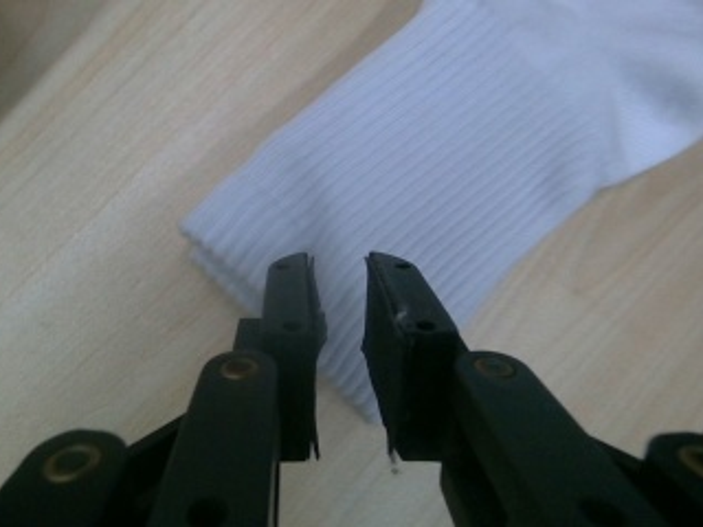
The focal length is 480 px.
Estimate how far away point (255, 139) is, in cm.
13.3
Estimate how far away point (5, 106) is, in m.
0.120
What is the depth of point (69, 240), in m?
0.123
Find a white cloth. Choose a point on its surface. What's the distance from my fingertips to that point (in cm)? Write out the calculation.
Where the fingertips would meet: pixel (333, 295), depth ≈ 11.4 cm
White cloth: pixel (523, 99), depth ≈ 14.8 cm
Forward = object depth - fingertip depth = 14.8 - 11.4 = 3.4 cm
Right of the fingertips ≈ 6.2 cm
Down from the fingertips ≈ -5.9 cm
Straight-line distance = √(forward² + right² + down²) = √(3.4² + 6.2² + (-5.9)²) = 9.2 cm
